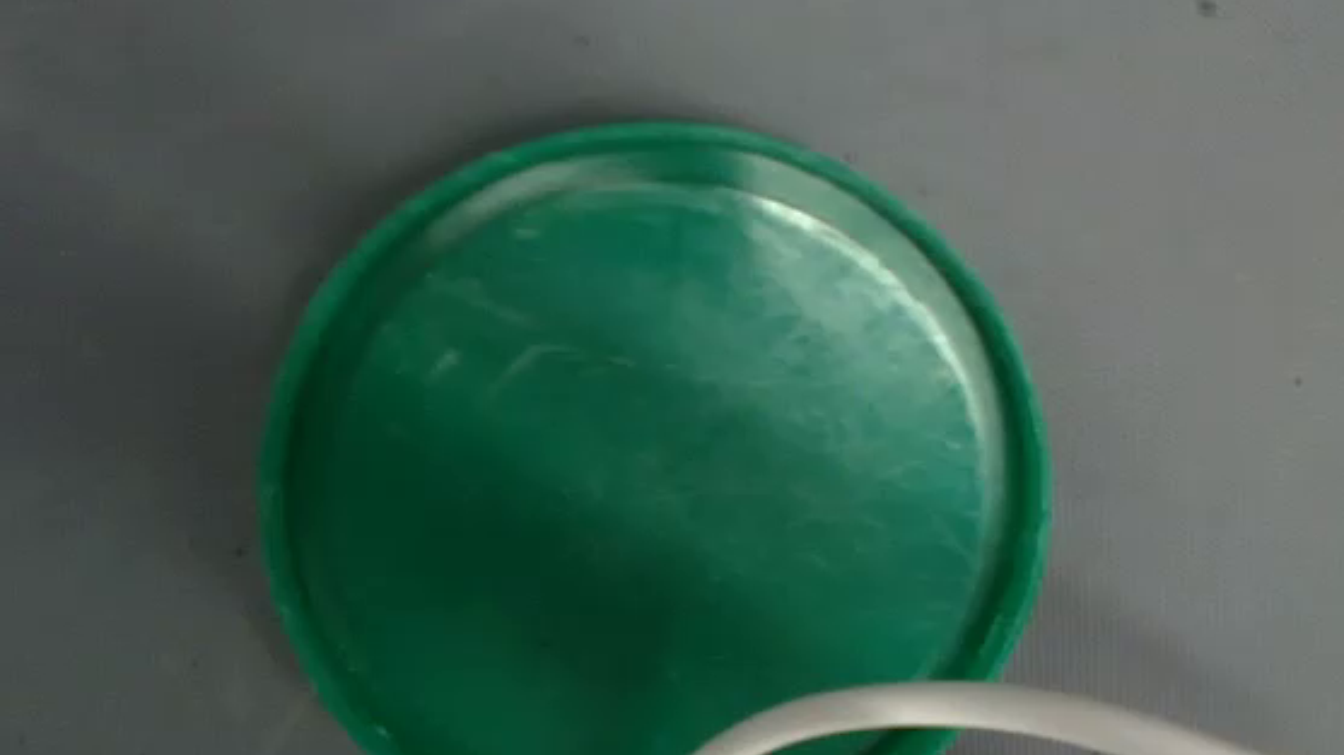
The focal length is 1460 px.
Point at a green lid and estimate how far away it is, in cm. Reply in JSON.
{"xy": [657, 442], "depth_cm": 17.1}
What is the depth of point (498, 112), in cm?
15.9
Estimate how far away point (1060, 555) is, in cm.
18.1
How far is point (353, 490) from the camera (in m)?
0.172
